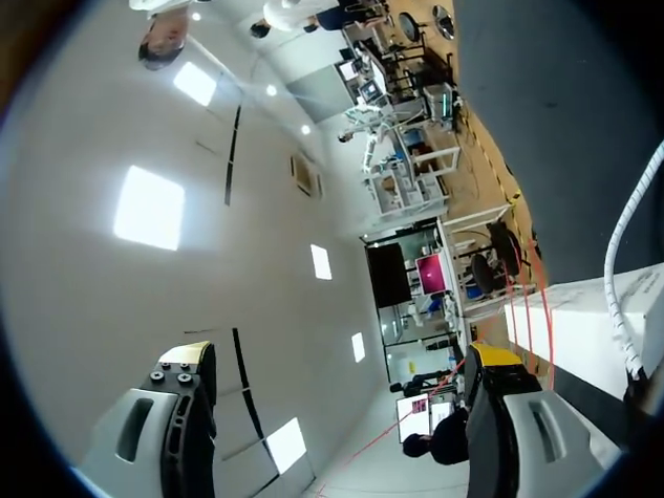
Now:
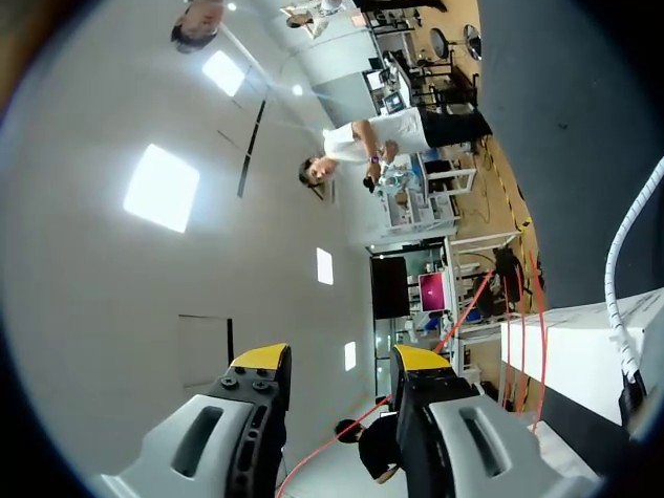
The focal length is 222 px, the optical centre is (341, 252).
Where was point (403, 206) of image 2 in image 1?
[391, 191]
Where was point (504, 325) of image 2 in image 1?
[507, 307]
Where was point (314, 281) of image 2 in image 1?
[312, 279]
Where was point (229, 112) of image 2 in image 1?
[205, 122]
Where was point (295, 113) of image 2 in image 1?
[272, 113]
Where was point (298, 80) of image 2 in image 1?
[270, 80]
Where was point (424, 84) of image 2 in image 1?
[398, 68]
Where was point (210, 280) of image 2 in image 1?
[210, 293]
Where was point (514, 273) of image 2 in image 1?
[510, 246]
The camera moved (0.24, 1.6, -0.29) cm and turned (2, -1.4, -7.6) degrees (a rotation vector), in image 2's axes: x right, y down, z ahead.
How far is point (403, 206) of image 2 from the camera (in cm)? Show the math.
In image 1: (391, 191)
Lens distortion: small
With the camera's turn undone = (391, 191) rotated by (-2, 1.4, 7.6) degrees = (403, 206)
Shift in x = 403 - 403 = 0 px, too small to triangulate
Estimated depth ≈ 468.2 cm
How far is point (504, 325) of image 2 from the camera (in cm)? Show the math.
In image 1: (507, 307)
Lens distortion: too large to triangulate
Estimated depth ≈ 25.3 cm
